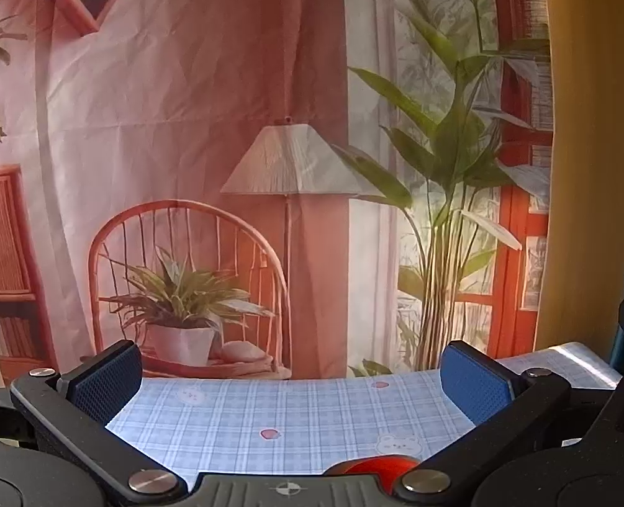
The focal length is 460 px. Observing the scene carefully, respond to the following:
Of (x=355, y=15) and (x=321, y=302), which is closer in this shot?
(x=355, y=15)

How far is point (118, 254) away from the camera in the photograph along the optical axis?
80.6 centimetres

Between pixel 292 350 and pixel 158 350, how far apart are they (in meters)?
0.26

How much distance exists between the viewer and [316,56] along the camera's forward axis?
0.70 metres

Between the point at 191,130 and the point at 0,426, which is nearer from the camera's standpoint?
the point at 0,426

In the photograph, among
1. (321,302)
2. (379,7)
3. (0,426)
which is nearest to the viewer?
(0,426)

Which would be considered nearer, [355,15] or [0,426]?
[0,426]

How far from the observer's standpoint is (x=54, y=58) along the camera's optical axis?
0.70 meters

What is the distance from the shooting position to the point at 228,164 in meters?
0.75

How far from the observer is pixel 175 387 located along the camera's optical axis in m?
0.74

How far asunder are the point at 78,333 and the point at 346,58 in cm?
73.7

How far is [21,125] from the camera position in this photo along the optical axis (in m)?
0.73

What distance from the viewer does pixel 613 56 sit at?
26.06 inches

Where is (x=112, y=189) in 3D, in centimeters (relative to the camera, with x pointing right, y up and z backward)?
(-35.2, 11.1, -76.9)

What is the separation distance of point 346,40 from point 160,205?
418 mm

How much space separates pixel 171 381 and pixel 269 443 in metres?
0.25

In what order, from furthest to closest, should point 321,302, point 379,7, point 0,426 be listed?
point 321,302 > point 379,7 > point 0,426

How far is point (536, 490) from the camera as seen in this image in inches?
2.18

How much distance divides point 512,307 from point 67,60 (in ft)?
3.03

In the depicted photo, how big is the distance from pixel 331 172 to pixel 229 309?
304mm

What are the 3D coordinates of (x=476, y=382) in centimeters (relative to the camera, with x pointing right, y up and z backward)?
(4.4, -3.5, -11.6)

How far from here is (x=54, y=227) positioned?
2.604 feet

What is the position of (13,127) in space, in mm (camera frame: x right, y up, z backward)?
(-569, 236, -735)
